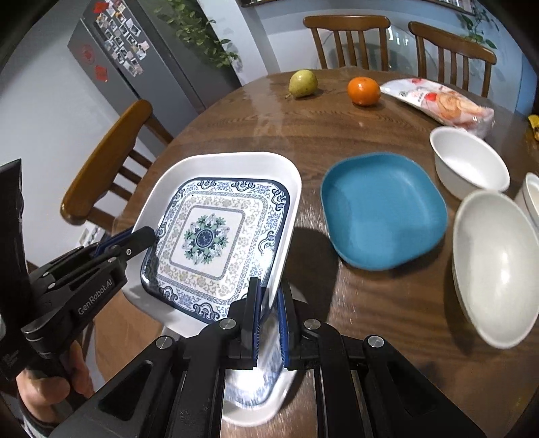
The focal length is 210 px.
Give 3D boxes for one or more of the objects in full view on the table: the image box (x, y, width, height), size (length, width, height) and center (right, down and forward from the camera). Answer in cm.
1. blue square plate: [321, 153, 127, 118]; [12.7, 12.2, 2.6]; [11.8, -1.6, 18.9] cm

